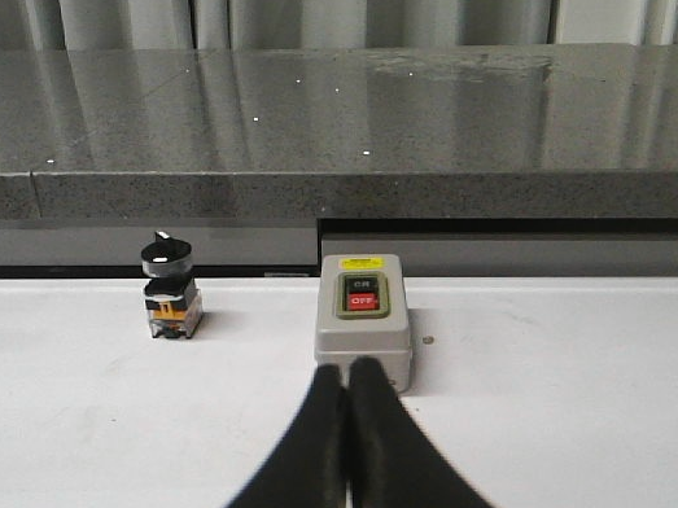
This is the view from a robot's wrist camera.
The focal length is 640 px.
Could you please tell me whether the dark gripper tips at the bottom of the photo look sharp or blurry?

Blurry

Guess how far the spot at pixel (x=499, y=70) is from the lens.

843 millimeters

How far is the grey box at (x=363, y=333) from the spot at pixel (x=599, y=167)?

241 millimeters

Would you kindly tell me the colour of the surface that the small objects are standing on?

White

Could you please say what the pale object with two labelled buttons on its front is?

An on/off switch box

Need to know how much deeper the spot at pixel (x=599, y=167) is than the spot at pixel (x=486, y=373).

69 millimeters

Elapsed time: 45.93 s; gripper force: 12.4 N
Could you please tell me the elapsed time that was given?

45.93 s

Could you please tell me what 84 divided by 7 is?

12

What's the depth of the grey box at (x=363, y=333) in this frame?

380 millimeters

